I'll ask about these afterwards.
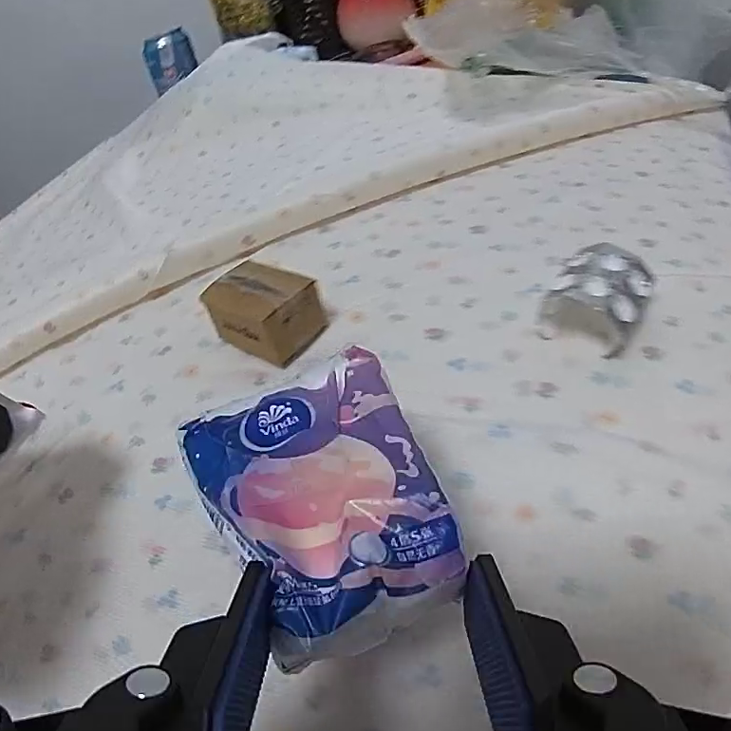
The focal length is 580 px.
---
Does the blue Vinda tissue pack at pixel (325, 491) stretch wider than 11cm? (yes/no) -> No
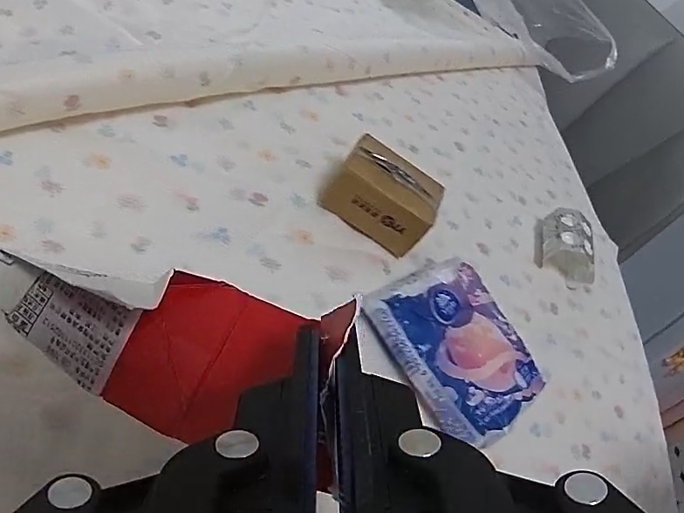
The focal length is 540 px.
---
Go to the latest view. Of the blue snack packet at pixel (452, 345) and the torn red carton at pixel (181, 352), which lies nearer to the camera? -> The torn red carton
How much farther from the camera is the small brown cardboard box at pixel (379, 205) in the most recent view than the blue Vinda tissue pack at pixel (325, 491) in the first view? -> 10.1cm
